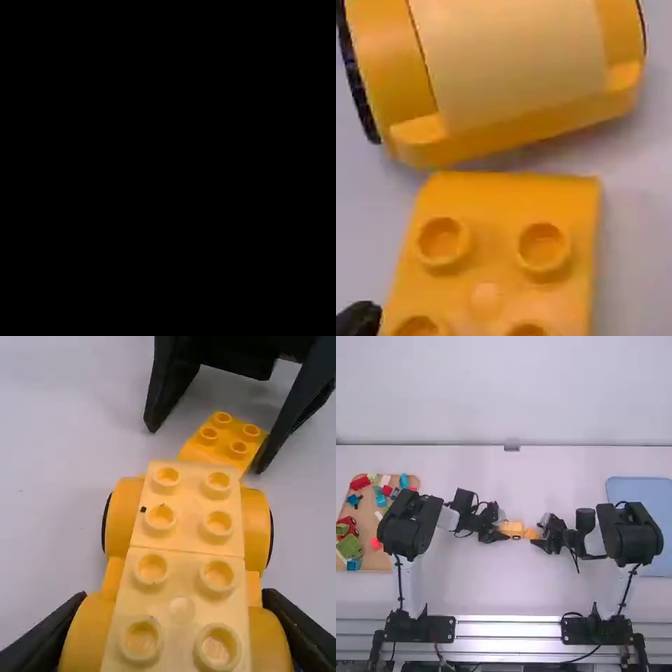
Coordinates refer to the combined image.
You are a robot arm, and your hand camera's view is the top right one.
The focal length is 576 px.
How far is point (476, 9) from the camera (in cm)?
10.4
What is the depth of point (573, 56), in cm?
11.0
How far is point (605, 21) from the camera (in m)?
0.111
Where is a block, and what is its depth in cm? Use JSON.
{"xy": [484, 313], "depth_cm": 8.8}
